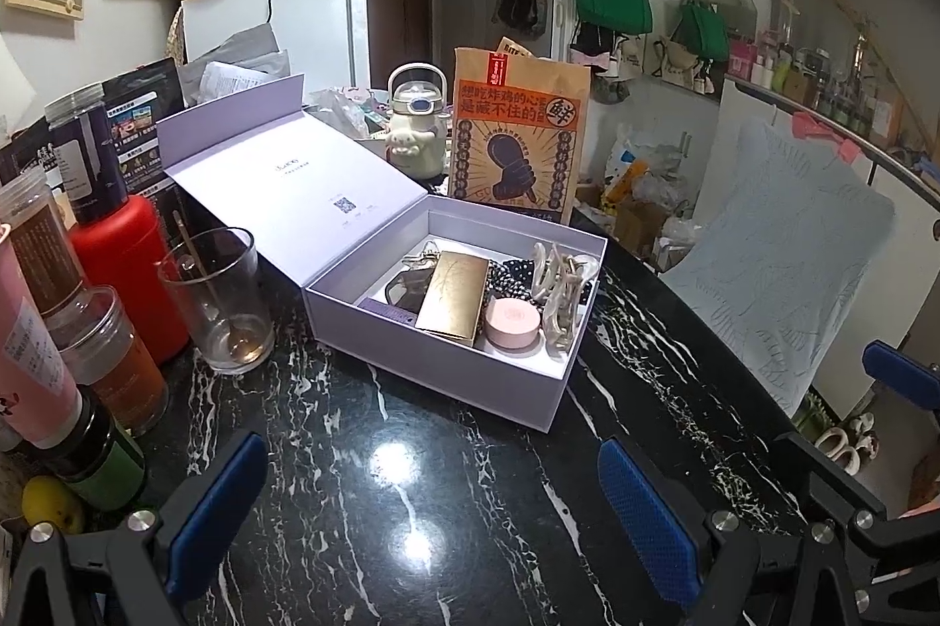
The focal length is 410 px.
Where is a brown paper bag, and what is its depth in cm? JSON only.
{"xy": [521, 109], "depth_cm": 39.7}
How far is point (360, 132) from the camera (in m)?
0.574
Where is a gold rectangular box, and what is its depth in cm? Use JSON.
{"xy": [451, 309], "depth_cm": 31.4}
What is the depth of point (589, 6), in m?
1.361
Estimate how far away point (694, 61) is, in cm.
169.8
